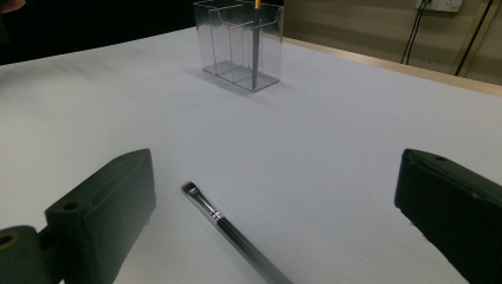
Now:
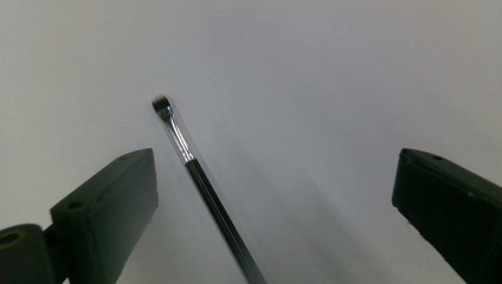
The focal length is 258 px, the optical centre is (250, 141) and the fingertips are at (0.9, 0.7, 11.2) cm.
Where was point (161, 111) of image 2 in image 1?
[189, 191]
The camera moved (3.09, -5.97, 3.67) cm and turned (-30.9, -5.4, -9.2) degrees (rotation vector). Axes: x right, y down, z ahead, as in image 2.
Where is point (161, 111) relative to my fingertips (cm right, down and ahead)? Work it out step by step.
Same point in image 1: (189, 191)
Lens distortion: small
With the camera's turn undone = (189, 191) rotated by (30.9, 5.4, 9.2) degrees = (216, 39)
Parallax in y = 39 - 111 = -72 px
Pixels from centre = 39 - 141 = -102 px
Depth = (focal length * move down - pixels from centre * move ahead) / parallax = (258 * (-5.97) - (-102) * 3.67) / (-72) = (-1540.26 - (-374.34)) / (-72) = -1165.92 / (-72) = 16.2 cm
Right of the camera = (x - centre x) * depth / focal length = (161 - 250) * 16.2 / 258 = -5.6 cm
Down from the camera = (y - centre y) * depth / focal length = (111 - 141) * 16.2 / 258 = -1.9 cm
Offset = (right, down, depth) - fingertips = (-5.6, -1.9, 16.2) - (0.9, 0.7, 11.2) = (-6.5, -2.6, 5.0) cm
If I closed now, would that point be between the fingertips? no
